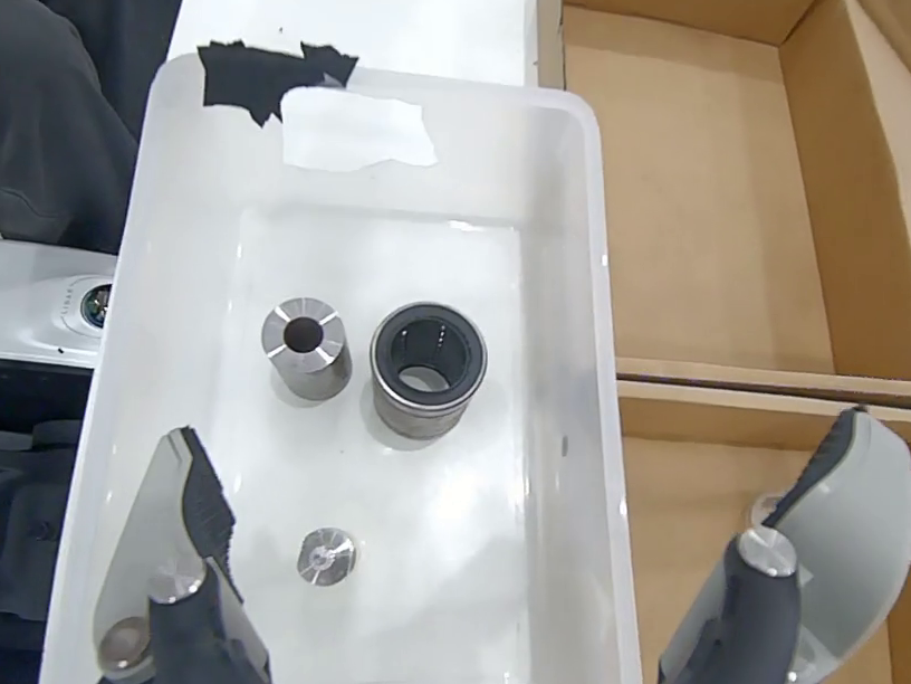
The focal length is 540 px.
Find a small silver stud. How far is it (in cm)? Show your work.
Position in the image: (326, 554)
Edge pixels: (298, 557), (356, 557)
Apparent size = 356 - 298 = 58 px
Physical size ≈ 2.5 cm
Distance from the camera = focal length * physical size / apparent size = 540 * 2.5 / 58 = 23.3 cm
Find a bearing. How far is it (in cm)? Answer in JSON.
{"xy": [424, 370], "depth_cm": 30.3}
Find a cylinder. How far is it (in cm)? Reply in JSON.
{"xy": [308, 348], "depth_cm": 26.3}
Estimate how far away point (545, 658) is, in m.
0.268
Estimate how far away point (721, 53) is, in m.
0.407
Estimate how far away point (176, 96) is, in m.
0.225
